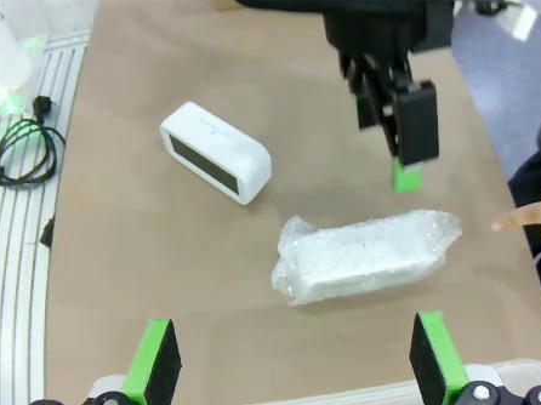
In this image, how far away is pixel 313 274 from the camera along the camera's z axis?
41.1 centimetres

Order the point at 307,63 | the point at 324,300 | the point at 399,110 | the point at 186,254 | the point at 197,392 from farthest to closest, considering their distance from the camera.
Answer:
the point at 307,63 > the point at 186,254 > the point at 324,300 > the point at 197,392 > the point at 399,110

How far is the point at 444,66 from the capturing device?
635 millimetres

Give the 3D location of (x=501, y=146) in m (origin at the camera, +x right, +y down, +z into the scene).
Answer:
(0.954, -0.234, 1.652)

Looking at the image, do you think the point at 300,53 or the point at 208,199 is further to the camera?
the point at 300,53

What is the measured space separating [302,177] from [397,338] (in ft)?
0.739

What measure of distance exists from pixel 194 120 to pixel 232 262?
0.558ft

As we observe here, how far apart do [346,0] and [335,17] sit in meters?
0.030

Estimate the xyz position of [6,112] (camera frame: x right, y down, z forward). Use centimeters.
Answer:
(-54.9, -18.6, 79.4)

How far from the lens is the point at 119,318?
0.473 meters

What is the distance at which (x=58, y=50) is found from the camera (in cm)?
88.6

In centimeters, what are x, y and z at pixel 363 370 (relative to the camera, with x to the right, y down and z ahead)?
(9.6, 17.7, 43.6)

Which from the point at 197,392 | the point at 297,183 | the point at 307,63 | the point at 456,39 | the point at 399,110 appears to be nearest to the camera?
the point at 399,110

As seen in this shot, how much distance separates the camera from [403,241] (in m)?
0.420

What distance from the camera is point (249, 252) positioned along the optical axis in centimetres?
50.5

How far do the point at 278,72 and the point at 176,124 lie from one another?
0.202 meters

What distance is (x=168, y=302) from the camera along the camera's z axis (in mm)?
480

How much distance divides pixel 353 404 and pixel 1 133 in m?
0.816

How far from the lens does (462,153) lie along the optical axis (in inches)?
21.96

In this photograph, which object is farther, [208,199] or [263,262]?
[208,199]

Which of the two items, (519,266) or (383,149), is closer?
(519,266)

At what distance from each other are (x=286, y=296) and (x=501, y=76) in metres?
1.855

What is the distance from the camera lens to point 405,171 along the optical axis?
1.110 feet
